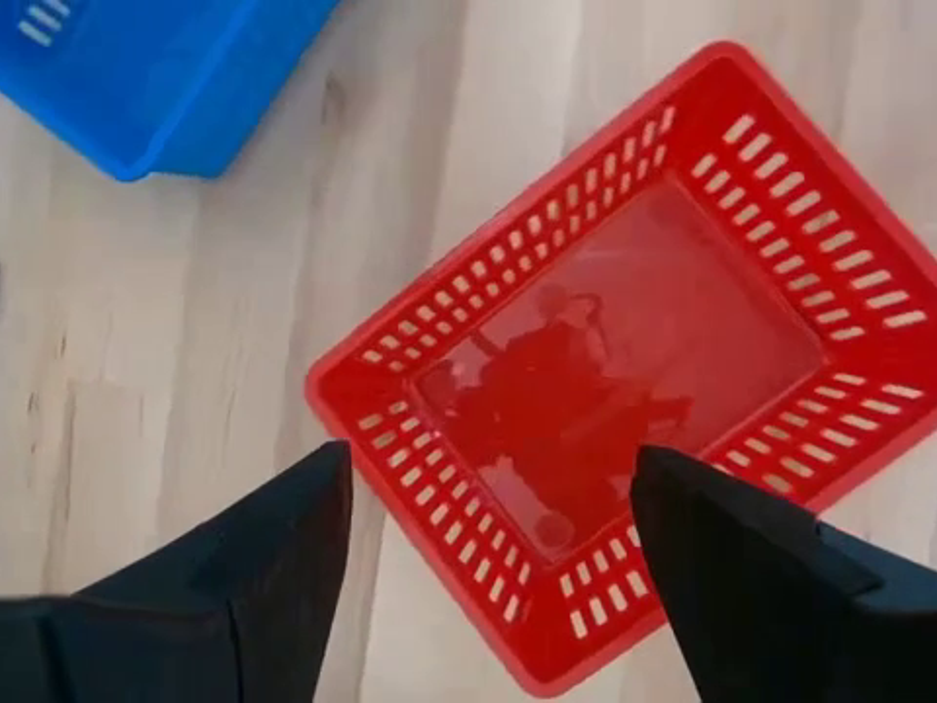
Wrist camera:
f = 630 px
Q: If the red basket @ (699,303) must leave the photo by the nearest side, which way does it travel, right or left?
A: Right
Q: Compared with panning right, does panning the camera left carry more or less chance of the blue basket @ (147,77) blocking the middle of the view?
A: More
